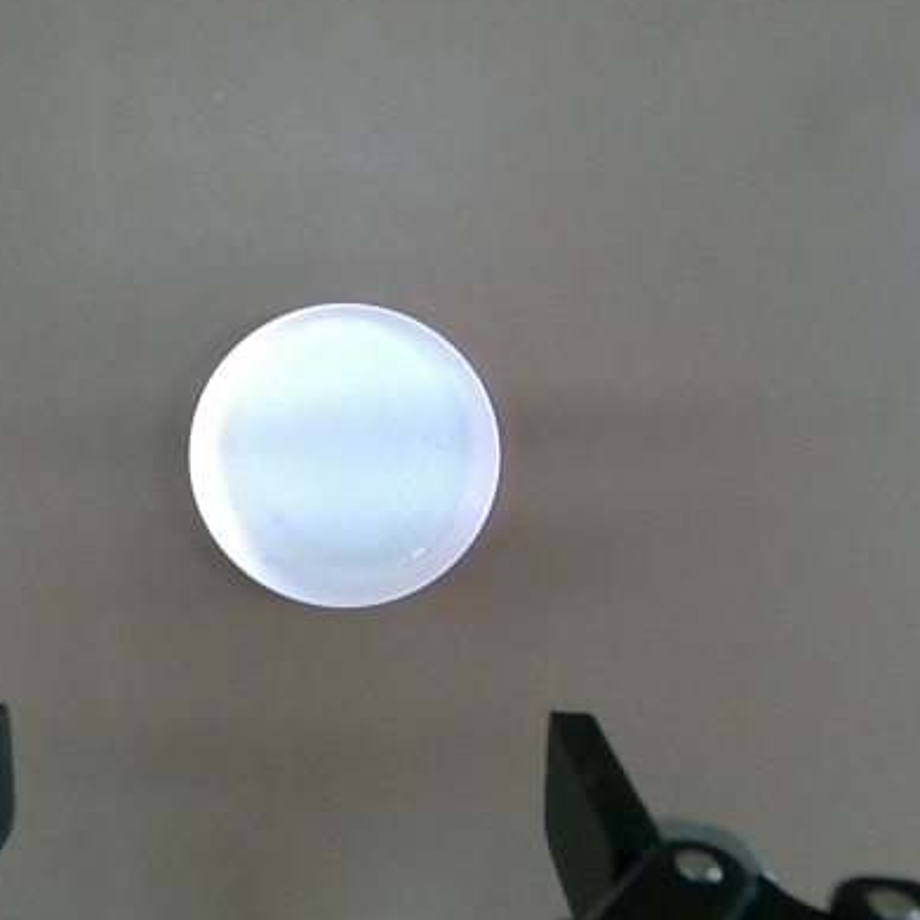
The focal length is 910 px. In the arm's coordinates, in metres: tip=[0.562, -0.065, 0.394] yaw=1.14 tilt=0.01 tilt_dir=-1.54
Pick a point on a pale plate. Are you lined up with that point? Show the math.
Pale plate: pixel (342, 450)
Spot straight below the gripper: (326, 423)
Gap right in the picture ~ 0.009 m
Gap up in the picture ~ -0.016 m
Picture right, in the arm's axes = (cos(yaw), sin(yaw)) = (cos(1.14), sin(1.14)) = (0.418, 0.909)
Picture up, in the arm's axes = (-sin(yaw), cos(yaw)) = (-0.909, 0.418)
Move = gap right * picture right + gap up * picture up = 0.009 * (0.418, 0.909) + (-0.016) * (-0.909, 0.418) = (0.018, 0.001) m
Goal = tip + move = (0.562, -0.065) + (0.018, 0.001) = (0.580, -0.064) m
Distance to move = sqrt(0.018**2 + 0.001**2) = 0.018 m
Lined up (within 0.02 m)? 0.018 < 0.02, so yes
